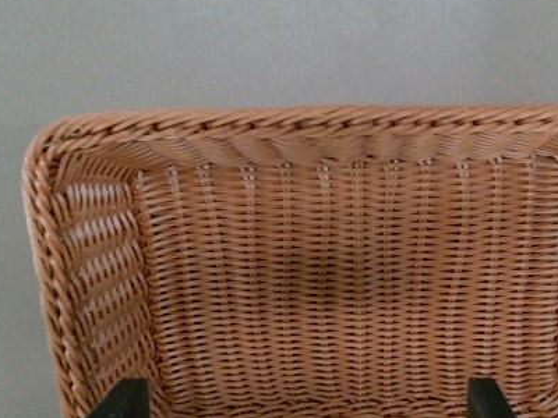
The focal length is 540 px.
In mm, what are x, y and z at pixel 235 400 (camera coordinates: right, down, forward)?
(-29, 130, 380)

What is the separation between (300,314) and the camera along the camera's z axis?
0.358 metres

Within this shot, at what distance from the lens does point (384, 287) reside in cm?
34.9

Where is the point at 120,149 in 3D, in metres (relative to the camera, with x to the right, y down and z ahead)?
(-0.082, -0.032, 0.294)

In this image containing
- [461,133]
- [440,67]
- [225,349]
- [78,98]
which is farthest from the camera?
[225,349]

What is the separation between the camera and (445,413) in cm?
36.2

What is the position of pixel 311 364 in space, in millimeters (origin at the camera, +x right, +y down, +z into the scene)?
(23, 104, 369)

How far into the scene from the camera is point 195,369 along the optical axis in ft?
1.227

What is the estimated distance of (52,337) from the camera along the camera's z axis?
308mm

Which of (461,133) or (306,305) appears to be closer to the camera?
(461,133)

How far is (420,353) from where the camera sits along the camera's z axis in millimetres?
361

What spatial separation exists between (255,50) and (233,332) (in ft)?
0.594

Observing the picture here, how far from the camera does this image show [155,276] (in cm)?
35.7

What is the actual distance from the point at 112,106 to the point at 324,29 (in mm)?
135

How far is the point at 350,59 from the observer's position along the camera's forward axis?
1.035 ft

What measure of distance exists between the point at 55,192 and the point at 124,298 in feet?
0.274

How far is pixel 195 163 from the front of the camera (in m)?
0.329

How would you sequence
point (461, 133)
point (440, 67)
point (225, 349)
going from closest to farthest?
point (461, 133) → point (440, 67) → point (225, 349)

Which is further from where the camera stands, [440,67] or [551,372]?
[551,372]

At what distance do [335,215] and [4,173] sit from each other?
0.206m

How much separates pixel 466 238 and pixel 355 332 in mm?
96

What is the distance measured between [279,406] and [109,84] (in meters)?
0.237

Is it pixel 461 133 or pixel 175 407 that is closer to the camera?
pixel 461 133
